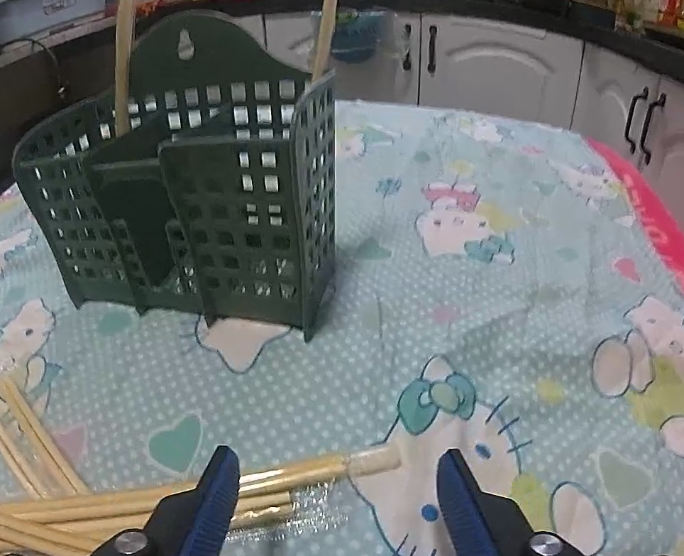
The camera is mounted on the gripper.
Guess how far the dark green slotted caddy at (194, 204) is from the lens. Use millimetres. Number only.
193

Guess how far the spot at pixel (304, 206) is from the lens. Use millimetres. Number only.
189

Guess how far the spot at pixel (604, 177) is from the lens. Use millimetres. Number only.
399

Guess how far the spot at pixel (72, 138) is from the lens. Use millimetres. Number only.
235

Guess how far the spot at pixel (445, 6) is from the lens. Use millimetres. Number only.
903

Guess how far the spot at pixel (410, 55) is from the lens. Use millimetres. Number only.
1006

